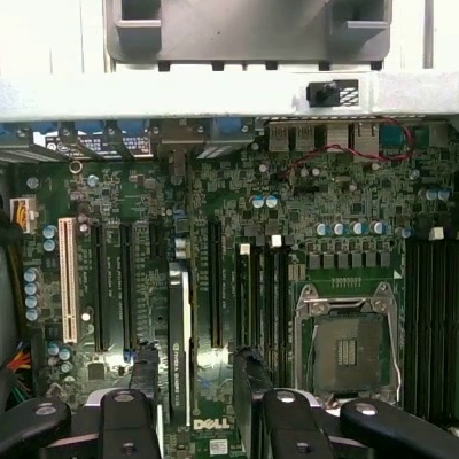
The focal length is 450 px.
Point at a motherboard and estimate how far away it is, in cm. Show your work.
Position in the image: (297, 246)
Opposite edges: (29, 329), (456, 275)
Apparent size = sqrt((456 - 29)**2 + (329 - 275)**2) = 430 px
Real size ~ 30.9 cm
Distance from the camera = focal length * real size / apparent size = 450 * 30.9 / 430 = 32.3 cm
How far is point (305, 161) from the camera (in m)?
0.316
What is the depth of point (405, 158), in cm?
32.1
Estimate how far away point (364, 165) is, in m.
0.319
